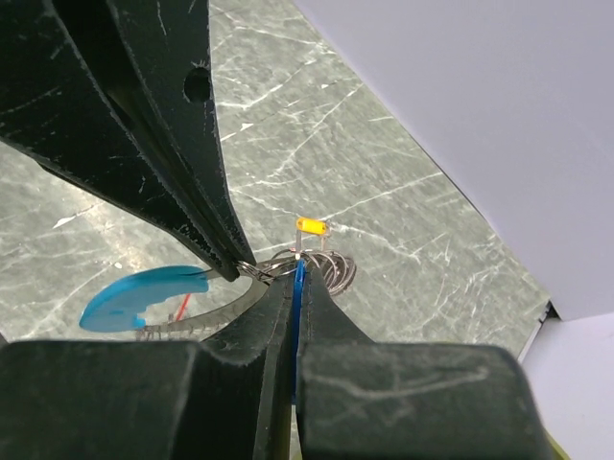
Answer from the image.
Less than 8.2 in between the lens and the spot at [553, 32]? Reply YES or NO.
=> NO.
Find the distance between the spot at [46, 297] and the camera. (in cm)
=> 43.3 cm.
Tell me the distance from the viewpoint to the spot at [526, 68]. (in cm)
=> 56.7 cm.
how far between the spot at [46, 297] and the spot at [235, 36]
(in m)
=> 0.531 m.
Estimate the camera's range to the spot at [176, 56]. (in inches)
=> 3.0 in.
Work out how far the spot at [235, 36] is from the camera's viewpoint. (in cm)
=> 69.1 cm.
